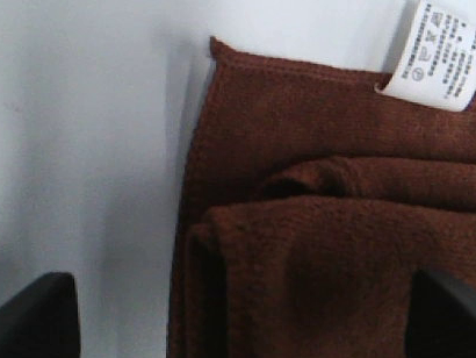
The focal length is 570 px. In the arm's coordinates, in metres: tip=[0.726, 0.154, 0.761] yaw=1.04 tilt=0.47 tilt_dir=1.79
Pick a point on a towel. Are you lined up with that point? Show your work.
Towel: at (329, 186)
Spot straight below the gripper: (242, 311)
Gap right in the picture: about 0.034 m
Gap up in the picture: about 0.023 m
Picture right, in the arm's axes = (cos(yaw), sin(yaw)) = (cos(1.04), sin(1.04)) = (0.506, 0.862)
Picture up, in the arm's axes = (-sin(yaw), cos(yaw)) = (-0.862, 0.506)
Move = gap right * picture right + gap up * picture up = 0.034 * (0.506, 0.862) + 0.023 * (-0.862, 0.506) = (-0.003, 0.041) m
Goal = tip + move = (0.726, 0.154) + (-0.003, 0.041) = (0.723, 0.195) m
Length of the move = sqrt((-0.003)^2 + 0.041^2) = 0.041 m
Lined up (within 0.02 m)? 0.041 >= 0.02, so no
